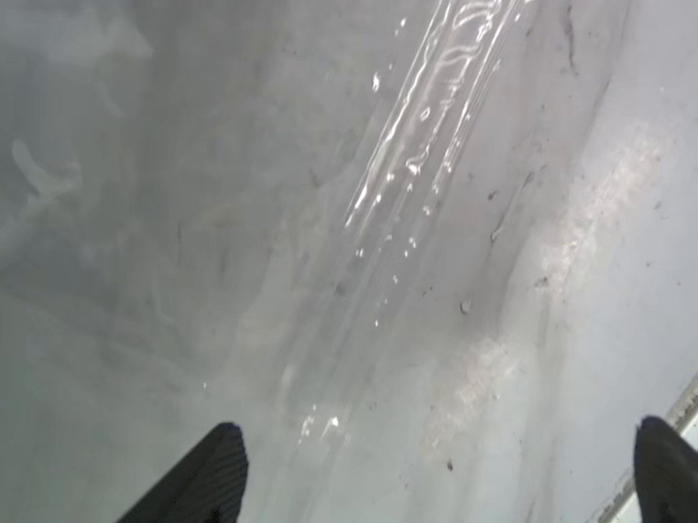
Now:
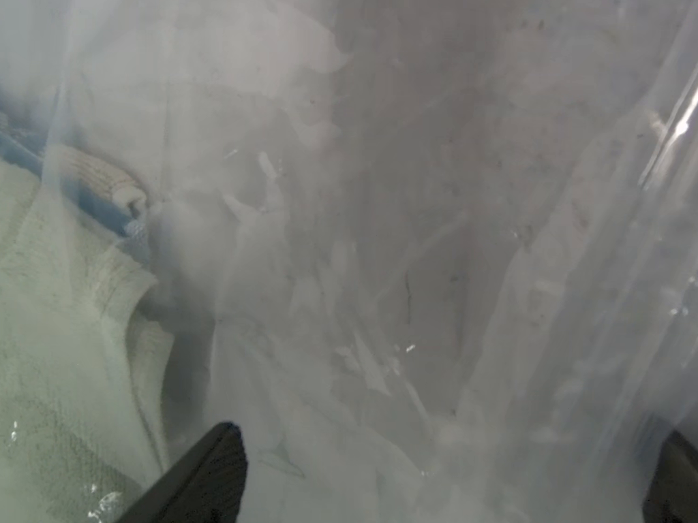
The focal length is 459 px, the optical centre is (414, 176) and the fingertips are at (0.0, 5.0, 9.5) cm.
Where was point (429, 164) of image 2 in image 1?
[213, 147]
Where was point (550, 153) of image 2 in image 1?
[307, 141]
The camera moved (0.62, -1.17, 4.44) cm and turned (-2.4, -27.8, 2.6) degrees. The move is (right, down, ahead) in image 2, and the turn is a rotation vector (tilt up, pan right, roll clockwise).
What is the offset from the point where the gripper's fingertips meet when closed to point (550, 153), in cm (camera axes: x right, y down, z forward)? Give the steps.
Match in image 1: (307, 141)
Lens distortion: small
With the camera's turn undone = (307, 141) rotated by (2.4, 27.8, -2.6) degrees = (532, 121)
Disparity in y = 121 - 153 = -32 px
Pixels from centre = 121 - 176 = -55 px
Depth = (focal length × move down - pixels from centre × move ahead) / disparity = (459 × (-1.17) - (-55) × 4.44) / (-32) = (-537.03 - (-244.2)) / (-32) = -292.83 / (-32) = 9.2 cm
Right of the camera = (x - centre x) × depth / focal length = (550 - 414) × 9.2 / 459 = 2.7 cm
Down from the camera = (y - centre y) × depth / focal length = (153 - 176) × 9.2 / 459 = -0.5 cm
From the fingertips = (right, down, depth) - fingertips = (2.7, -0.5, 9.2) - (0.0, 5.0, 9.5) = (2.7, -5.5, -0.3) cm
If I closed now, would that point be between the fingertips? no
